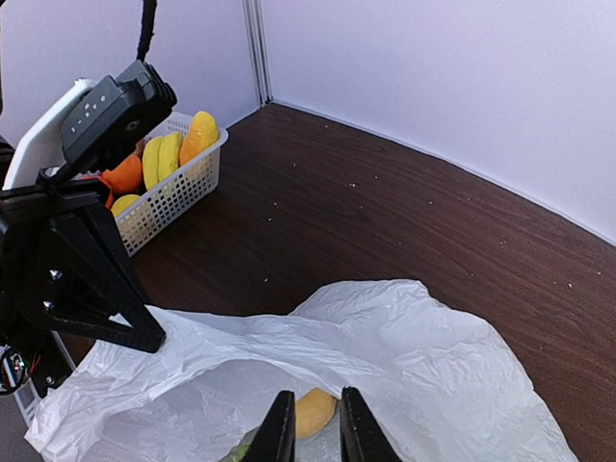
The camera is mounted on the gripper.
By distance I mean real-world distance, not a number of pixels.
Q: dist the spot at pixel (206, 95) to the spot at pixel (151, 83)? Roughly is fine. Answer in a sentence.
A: The actual distance between the spot at pixel (206, 95) and the spot at pixel (151, 83) is close to 0.69 m.
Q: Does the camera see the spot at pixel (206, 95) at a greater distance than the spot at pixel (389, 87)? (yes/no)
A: yes
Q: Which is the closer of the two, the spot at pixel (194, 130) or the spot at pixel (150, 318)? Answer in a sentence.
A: Comparing the spot at pixel (194, 130) and the spot at pixel (150, 318), the smaller distance from the camera belongs to the spot at pixel (150, 318).
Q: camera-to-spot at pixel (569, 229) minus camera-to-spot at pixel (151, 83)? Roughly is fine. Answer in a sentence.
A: The difference in camera distance, the spot at pixel (569, 229) minus the spot at pixel (151, 83), is 0.36 m.
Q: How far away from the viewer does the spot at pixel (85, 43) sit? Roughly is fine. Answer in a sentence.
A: In this image, the depth of the spot at pixel (85, 43) is roughly 0.42 m.
